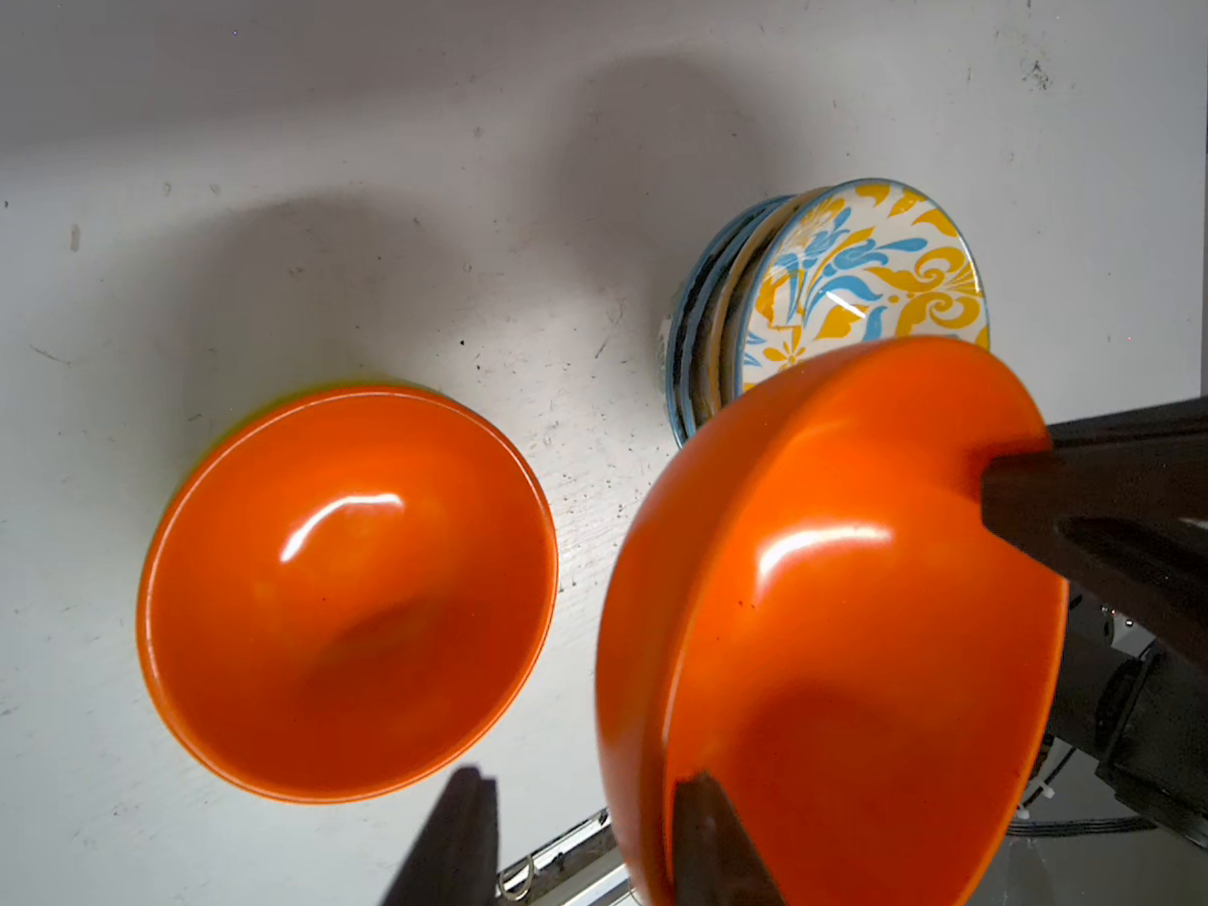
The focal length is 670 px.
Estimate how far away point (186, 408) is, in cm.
23.1
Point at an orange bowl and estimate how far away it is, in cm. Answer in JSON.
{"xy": [346, 601], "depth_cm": 23.6}
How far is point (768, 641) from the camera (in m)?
0.15
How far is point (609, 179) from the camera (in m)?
0.28
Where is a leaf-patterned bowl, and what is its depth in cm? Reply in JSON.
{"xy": [866, 272], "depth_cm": 25.7}
